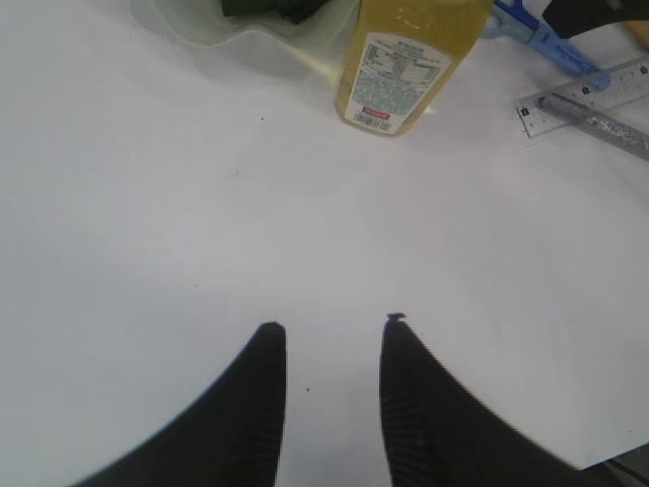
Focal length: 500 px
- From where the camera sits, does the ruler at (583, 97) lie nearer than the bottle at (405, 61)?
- No.
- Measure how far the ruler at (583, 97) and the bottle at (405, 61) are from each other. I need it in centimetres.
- Roughly 19.7 centimetres.
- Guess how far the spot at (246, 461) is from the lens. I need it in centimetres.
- Close to 7.2 centimetres.
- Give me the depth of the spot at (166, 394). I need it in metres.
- Maybe 0.318 metres.
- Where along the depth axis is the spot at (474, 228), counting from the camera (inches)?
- I'd say 13.9 inches.
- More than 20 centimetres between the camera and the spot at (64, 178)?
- Yes.
